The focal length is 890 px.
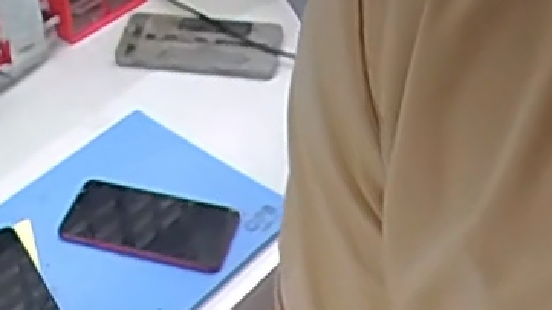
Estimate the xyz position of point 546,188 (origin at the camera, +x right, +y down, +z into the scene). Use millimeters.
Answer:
(70, 9, 237)

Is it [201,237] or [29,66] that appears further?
[29,66]

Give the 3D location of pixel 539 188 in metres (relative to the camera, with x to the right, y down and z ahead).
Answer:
(0.069, 0.009, 0.238)

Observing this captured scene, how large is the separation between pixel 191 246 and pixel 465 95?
1.861 ft

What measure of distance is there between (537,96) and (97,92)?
76.1cm

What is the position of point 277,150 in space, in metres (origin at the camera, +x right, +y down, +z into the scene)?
(0.001, -0.005, 0.988)

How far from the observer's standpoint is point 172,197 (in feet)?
2.716

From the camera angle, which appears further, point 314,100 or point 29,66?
point 29,66

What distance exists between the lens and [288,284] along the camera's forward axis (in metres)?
0.347

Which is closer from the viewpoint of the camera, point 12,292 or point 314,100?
point 314,100

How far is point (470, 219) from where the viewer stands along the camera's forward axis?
0.255m

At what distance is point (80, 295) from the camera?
0.746 m

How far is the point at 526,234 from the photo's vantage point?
0.243 meters

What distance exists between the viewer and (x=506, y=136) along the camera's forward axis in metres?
0.241

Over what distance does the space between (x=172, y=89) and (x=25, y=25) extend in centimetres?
17.1

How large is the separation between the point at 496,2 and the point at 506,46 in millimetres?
12

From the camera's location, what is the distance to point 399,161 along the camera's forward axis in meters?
0.264

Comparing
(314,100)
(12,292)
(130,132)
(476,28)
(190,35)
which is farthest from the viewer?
(12,292)

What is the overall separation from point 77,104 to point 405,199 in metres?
0.709

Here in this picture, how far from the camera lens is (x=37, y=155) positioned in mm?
916

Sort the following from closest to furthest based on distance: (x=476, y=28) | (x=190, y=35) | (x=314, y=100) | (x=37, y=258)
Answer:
(x=476, y=28) → (x=314, y=100) → (x=37, y=258) → (x=190, y=35)

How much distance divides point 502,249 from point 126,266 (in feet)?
1.847

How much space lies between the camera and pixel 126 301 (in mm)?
745
